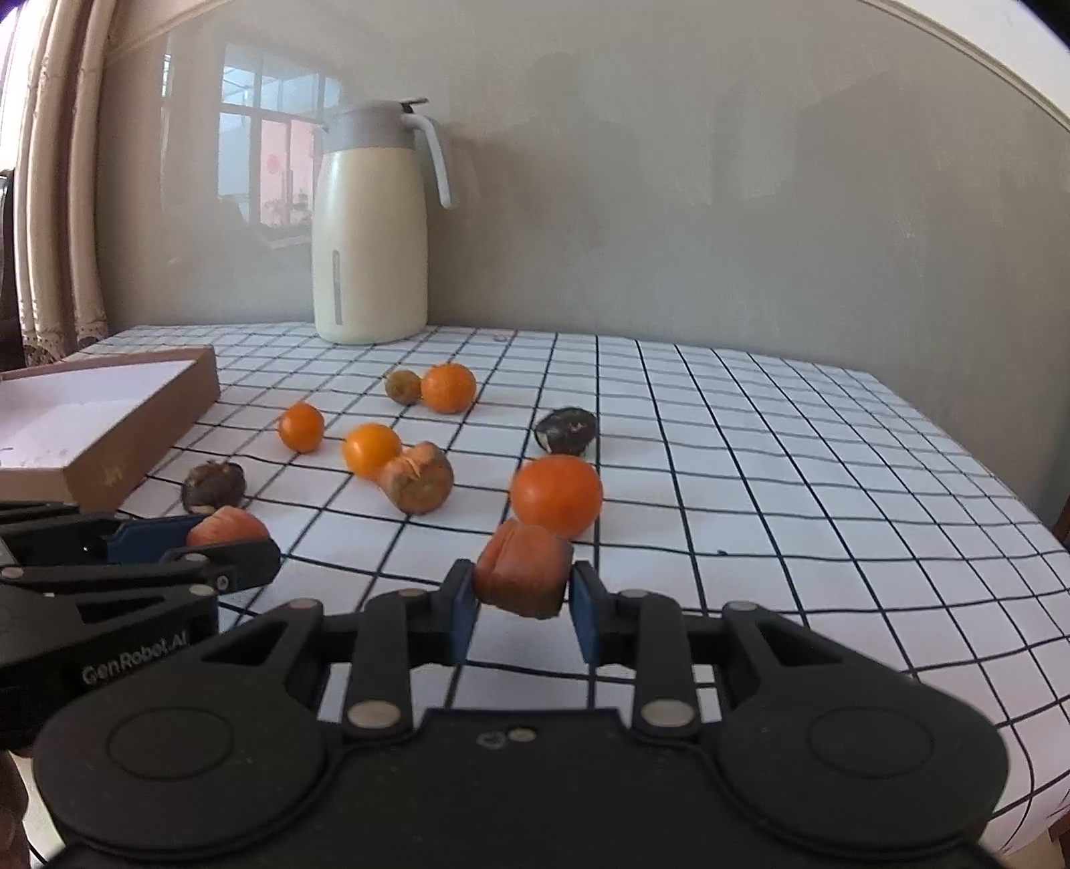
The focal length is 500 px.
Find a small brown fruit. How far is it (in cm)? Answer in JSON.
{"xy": [418, 480], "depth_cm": 23.7}
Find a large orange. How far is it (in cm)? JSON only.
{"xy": [555, 493], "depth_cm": 22.3}
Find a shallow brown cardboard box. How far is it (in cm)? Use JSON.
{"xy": [113, 466], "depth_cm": 22.5}
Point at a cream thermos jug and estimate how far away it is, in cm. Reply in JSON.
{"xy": [369, 212], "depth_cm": 45.8}
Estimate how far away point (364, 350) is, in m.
0.506
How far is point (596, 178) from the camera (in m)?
0.518
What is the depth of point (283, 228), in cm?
58.5
